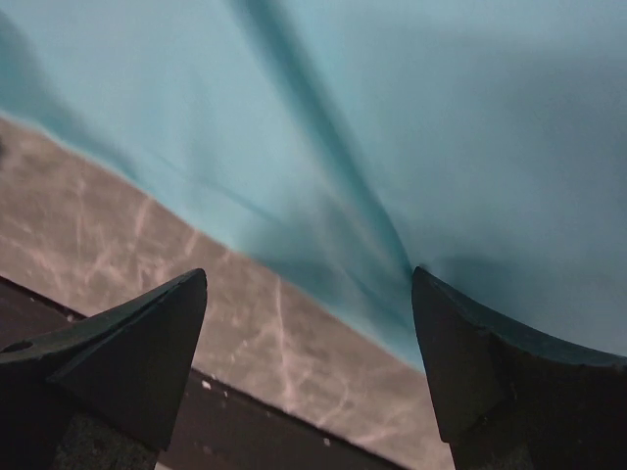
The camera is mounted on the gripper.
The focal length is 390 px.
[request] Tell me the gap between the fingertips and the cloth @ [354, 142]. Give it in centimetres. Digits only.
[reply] 5.5
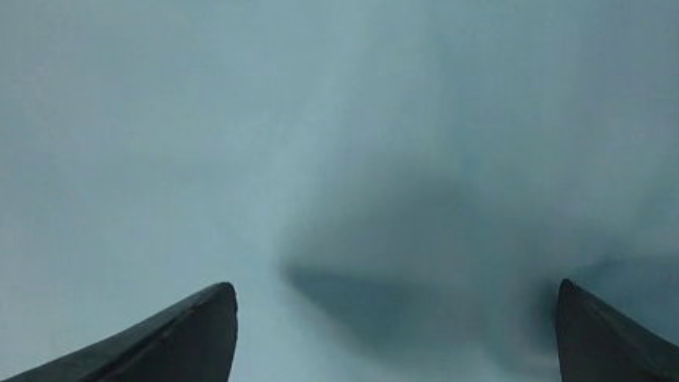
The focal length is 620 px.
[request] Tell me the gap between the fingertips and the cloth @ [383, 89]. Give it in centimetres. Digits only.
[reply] 5.0
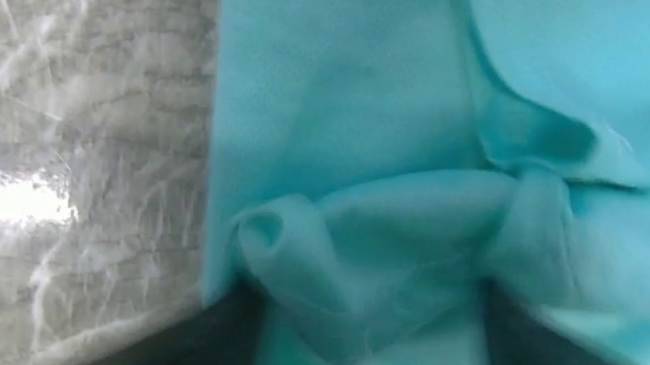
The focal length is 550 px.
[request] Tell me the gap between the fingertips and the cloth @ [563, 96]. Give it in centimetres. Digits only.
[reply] 7.4
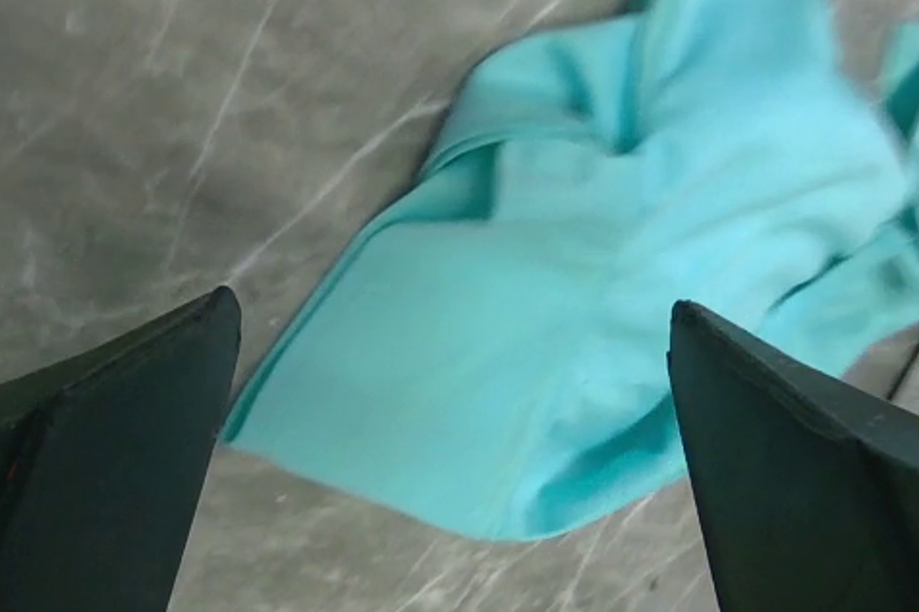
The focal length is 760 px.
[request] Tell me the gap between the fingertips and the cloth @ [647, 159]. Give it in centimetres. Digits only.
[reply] 13.0
